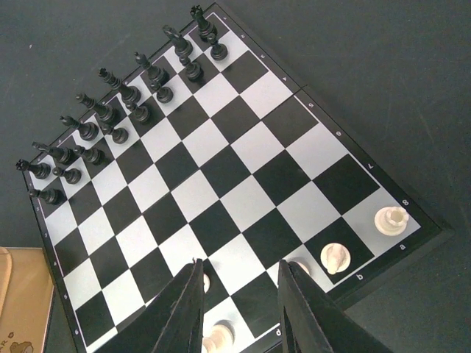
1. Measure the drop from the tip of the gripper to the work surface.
12.3 cm
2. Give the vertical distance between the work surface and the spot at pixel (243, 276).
1.6 cm
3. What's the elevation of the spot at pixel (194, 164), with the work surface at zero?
1.6 cm
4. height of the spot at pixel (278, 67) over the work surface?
1.6 cm
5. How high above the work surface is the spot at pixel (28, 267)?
3.0 cm
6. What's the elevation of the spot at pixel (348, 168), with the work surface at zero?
1.6 cm
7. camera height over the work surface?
22.0 cm
